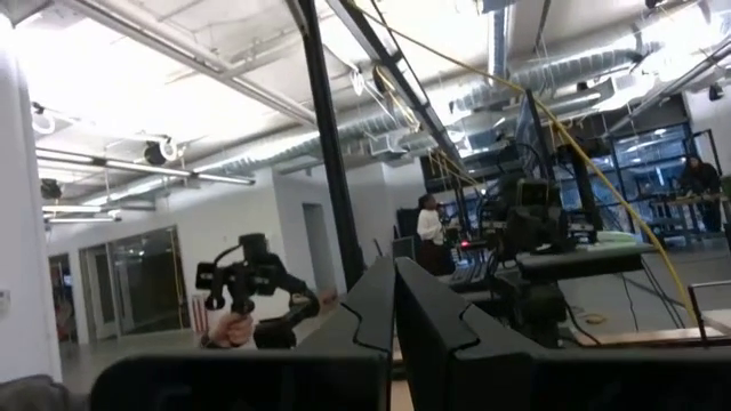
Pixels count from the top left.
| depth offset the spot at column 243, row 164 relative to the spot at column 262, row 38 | 6.6 feet |
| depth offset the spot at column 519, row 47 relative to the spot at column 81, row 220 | -4.4 feet |
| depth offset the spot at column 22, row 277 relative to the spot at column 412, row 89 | -3.1 feet |
